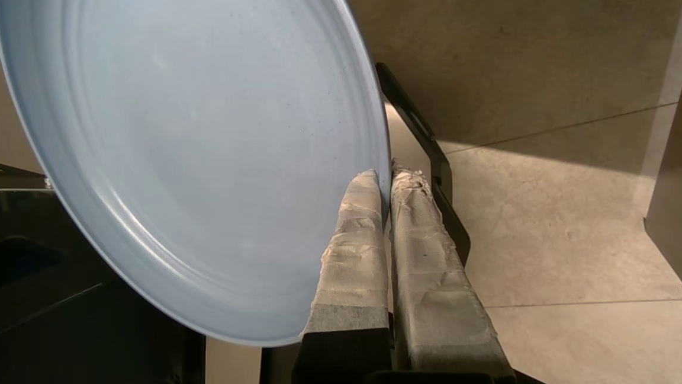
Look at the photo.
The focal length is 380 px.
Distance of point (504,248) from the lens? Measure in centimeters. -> 73.7 cm
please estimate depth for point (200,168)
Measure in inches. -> 7.6 in
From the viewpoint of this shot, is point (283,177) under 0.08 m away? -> no
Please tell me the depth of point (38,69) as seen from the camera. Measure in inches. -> 7.4 in
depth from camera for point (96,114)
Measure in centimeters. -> 19.9 cm
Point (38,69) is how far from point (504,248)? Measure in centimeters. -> 73.8 cm
